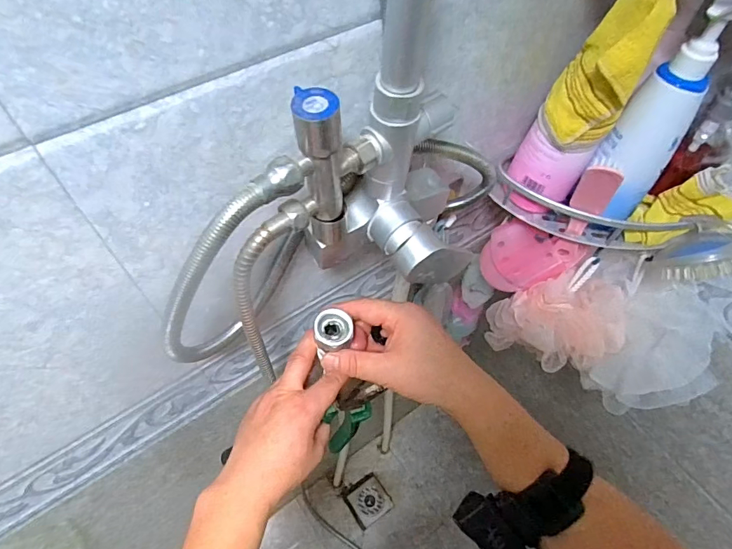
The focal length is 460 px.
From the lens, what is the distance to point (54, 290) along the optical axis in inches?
11.55

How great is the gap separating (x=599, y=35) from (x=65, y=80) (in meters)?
0.393

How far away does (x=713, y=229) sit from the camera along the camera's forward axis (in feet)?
1.493

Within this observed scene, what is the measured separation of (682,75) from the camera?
39.4 centimetres

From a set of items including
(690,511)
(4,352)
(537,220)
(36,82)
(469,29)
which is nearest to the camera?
(36,82)

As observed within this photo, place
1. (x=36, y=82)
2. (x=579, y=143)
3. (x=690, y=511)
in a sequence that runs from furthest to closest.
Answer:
(x=690, y=511)
(x=579, y=143)
(x=36, y=82)

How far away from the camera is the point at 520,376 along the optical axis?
1040mm

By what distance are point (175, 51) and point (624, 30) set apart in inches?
13.06

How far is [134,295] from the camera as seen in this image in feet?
1.121

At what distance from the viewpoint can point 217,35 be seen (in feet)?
0.798

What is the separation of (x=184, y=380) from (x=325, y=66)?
0.341m

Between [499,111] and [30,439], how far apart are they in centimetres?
52.2

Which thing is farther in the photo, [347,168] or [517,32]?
[517,32]

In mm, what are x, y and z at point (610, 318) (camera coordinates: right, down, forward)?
(291, 53, 541)

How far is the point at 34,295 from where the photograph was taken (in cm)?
28.7

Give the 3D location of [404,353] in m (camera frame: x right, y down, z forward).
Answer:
(0.031, 0.063, 0.361)

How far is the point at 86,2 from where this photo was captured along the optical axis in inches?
7.85

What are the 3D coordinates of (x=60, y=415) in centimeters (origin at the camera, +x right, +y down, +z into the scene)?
(-25.7, 11.9, 38.5)

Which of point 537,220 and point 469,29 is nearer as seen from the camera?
point 469,29

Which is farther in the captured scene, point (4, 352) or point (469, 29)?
point (469, 29)

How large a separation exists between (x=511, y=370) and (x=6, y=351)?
3.163 feet

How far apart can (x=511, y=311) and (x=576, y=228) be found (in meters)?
0.123

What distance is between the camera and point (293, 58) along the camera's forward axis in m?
0.281
